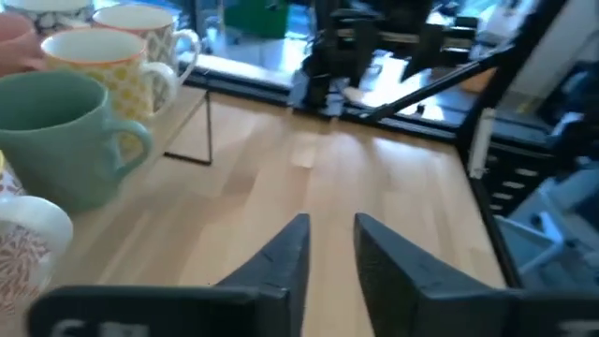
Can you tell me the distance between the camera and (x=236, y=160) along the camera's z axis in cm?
57.4

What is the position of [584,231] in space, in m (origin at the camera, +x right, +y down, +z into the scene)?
(1.120, 0.237, 1.191)

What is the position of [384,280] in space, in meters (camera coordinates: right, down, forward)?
(0.020, 0.027, 0.076)

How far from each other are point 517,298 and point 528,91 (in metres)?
3.707

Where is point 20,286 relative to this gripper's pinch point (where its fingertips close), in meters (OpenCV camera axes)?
(-0.190, 0.054, 0.082)

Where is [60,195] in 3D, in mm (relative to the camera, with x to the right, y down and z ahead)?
(-199, 19, 246)

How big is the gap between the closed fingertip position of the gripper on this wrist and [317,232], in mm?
382

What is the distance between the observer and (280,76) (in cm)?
81.1

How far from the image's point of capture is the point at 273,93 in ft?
2.456

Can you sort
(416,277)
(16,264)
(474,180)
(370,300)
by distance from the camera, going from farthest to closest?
(474,180) > (16,264) > (370,300) > (416,277)

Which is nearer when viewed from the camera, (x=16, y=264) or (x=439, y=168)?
(x=16, y=264)

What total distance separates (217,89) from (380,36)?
449 millimetres

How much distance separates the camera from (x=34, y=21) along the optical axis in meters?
0.320

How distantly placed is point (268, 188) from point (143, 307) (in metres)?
0.500

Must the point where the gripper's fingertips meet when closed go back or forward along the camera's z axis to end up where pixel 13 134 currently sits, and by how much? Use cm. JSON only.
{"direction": "forward", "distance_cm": 8.8}

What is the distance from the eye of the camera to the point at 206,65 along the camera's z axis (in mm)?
797

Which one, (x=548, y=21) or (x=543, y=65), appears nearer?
(x=548, y=21)

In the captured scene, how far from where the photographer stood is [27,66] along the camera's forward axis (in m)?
0.290

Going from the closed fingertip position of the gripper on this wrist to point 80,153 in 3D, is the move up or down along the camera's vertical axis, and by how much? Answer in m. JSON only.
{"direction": "up", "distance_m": 0.033}

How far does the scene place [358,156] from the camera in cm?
64.1

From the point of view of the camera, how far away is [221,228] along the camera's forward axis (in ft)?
1.505

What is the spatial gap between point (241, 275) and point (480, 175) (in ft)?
2.347

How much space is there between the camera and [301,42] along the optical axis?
10.507 ft

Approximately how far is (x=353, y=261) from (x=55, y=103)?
1.311ft

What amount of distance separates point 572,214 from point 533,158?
783 millimetres

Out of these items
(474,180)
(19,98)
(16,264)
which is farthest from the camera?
(474,180)

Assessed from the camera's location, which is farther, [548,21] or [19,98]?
[548,21]
